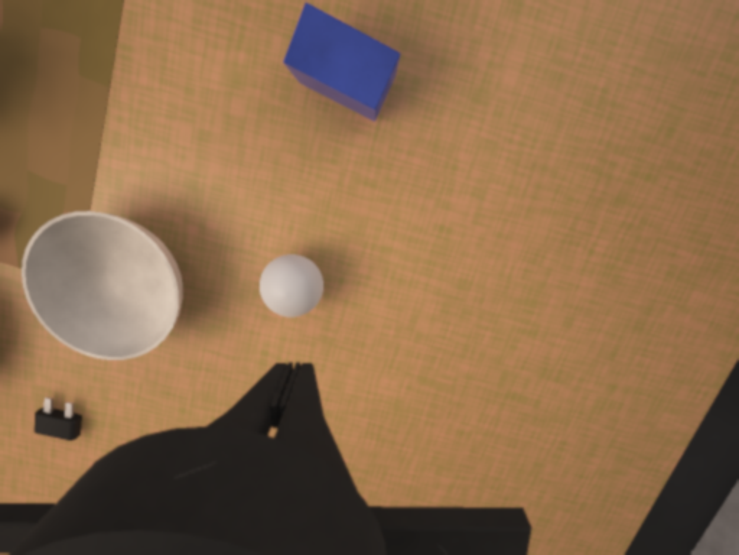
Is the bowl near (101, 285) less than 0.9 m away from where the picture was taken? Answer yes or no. Yes
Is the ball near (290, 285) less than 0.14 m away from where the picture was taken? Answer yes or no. No
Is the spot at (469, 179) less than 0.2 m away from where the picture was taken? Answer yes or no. No
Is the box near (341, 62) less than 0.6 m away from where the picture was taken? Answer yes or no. Yes
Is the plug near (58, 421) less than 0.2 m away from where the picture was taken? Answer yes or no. No
